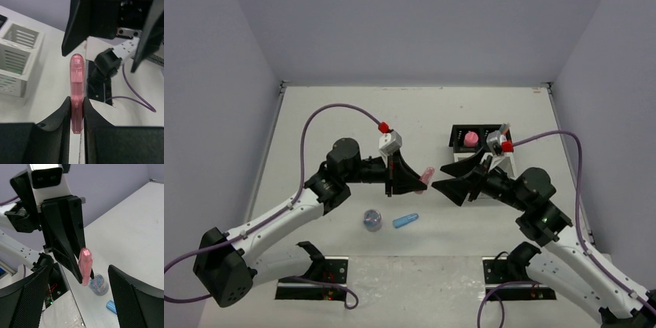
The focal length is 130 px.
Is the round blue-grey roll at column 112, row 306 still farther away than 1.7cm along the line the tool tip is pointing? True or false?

true

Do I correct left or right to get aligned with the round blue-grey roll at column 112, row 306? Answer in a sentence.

To line up with the round blue-grey roll at column 112, row 306, the gripper must shift right.

